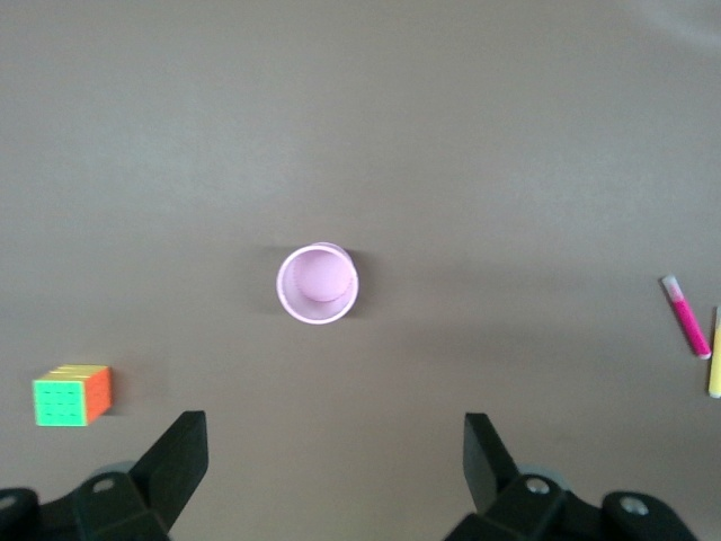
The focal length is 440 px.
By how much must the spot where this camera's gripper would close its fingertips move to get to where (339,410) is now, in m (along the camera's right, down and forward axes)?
(-0.023, 0.129, 0.451)

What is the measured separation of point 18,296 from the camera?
1.902ft

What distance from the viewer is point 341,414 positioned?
61.6cm

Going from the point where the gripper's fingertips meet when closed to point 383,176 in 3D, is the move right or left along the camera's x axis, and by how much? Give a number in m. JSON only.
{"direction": "right", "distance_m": 0.037}

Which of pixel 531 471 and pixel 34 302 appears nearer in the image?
pixel 34 302

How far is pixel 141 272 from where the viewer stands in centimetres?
58.0

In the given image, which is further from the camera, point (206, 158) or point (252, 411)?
point (252, 411)

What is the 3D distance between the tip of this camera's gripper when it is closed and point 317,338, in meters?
0.44

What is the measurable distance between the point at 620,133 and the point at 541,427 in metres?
0.42

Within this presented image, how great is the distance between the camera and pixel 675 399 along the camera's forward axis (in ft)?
2.06

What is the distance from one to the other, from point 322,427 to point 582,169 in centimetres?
50.1

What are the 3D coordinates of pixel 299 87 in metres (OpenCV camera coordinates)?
(-0.082, -0.238, 0.552)

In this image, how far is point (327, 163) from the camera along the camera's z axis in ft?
1.86

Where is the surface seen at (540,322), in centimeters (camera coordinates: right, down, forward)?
(24.6, 6.6, 60.6)

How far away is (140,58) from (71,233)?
9.57 inches

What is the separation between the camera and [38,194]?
1.842 ft

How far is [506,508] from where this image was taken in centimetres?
9.6

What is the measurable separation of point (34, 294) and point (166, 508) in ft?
1.97

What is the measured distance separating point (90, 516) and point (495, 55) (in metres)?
0.61

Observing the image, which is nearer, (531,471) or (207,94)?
(207,94)

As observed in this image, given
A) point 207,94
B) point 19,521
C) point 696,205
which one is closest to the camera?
point 19,521

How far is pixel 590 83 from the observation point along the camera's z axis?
561 mm

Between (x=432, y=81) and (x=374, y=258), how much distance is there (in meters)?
0.24

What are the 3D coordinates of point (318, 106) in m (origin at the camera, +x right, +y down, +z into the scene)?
(-0.058, -0.215, 0.556)

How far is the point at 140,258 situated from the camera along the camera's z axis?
1.895ft

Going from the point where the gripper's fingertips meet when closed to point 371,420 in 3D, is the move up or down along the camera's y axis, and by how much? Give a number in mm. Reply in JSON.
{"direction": "down", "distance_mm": 144}

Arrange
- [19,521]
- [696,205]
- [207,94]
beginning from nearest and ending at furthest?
[19,521] → [207,94] → [696,205]
